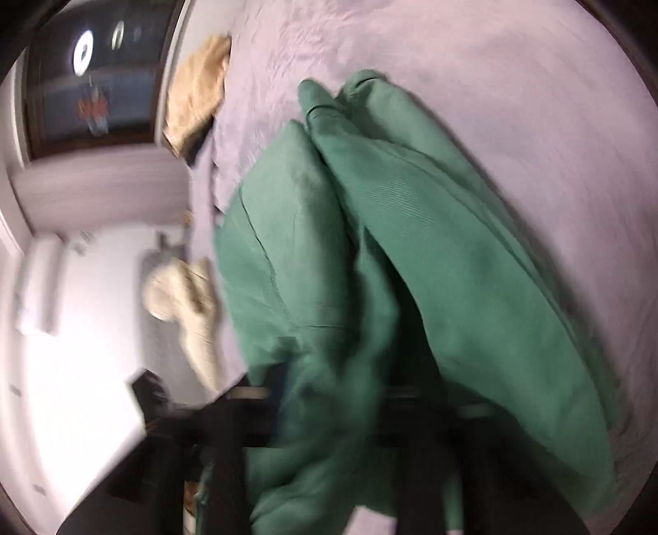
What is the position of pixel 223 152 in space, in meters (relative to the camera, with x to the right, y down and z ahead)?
(-0.257, -0.338, 0.565)

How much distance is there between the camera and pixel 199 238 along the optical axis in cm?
81.9

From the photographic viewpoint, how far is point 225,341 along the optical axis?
0.553m

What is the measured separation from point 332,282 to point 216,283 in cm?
58.4

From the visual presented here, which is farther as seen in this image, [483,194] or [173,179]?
[173,179]

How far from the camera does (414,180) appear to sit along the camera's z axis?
83mm

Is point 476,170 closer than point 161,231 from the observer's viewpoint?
Yes

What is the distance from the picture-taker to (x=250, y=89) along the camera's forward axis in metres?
0.350

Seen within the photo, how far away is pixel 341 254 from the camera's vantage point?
0.105 meters

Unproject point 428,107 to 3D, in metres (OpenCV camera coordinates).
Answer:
(0.049, -0.080, 0.088)

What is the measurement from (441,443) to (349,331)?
5.5cm

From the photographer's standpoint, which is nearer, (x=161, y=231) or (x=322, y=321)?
(x=322, y=321)

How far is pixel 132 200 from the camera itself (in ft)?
5.353

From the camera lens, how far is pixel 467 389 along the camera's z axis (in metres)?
0.079

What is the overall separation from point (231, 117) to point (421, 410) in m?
0.656

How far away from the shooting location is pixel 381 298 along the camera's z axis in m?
0.096

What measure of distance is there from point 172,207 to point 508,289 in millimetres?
2481
